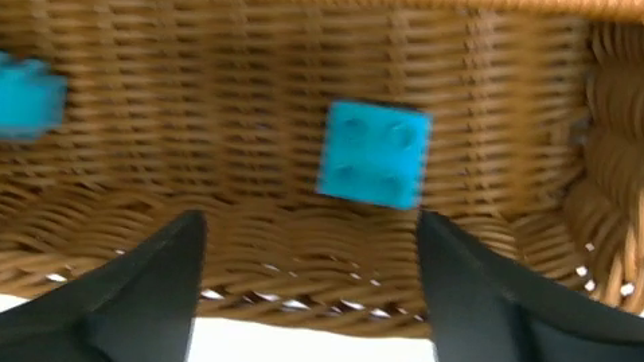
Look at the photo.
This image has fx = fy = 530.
Q1. Quick sanity check: is the wicker tray at 546,4 closer than 5 cm to the end effector tips?
A1. nope

Q2. In the left-right direction, how far is the cyan lego at 377,146 from the fingers (cm)? Tell me briefly.
A2. Just about 2.3 cm to the right.

Q3. how far forward must the claw go to be level with the cyan lego at 377,146
Report lengths in cm. Tell me briefly.
A3. Roughly 3.5 cm ahead of the tips.

